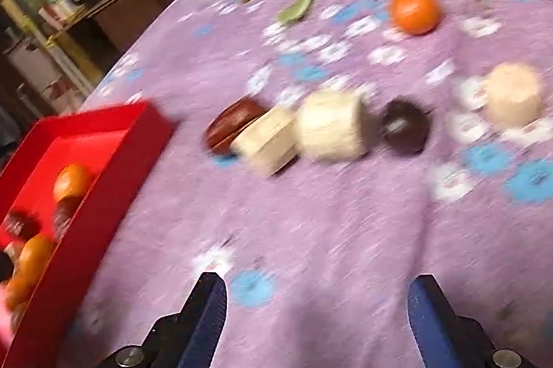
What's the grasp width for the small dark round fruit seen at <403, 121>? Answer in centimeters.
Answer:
2.4 centimetres
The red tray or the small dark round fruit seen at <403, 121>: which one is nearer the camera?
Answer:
the small dark round fruit
